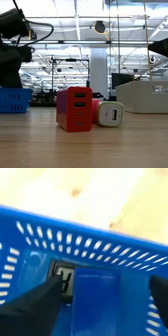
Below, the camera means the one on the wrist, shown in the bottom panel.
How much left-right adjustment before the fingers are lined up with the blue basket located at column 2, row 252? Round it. left by 3 in
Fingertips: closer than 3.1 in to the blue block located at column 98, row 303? yep
